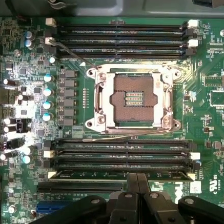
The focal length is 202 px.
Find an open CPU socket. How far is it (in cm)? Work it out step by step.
Position in the image: (132, 98)
Opposite edges: (94, 99), (172, 99)
Span in pixels = 172 - 94 = 78 px
Physical span ≈ 8.3 cm
Distance = focal length × physical span / span in pixels = 202 × 8.3 / 78 = 21.5 cm
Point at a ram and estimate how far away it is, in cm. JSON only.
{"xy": [101, 173], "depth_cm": 20.4}
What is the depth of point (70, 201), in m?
0.22
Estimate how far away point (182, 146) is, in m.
0.21
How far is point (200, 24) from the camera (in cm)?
22.4
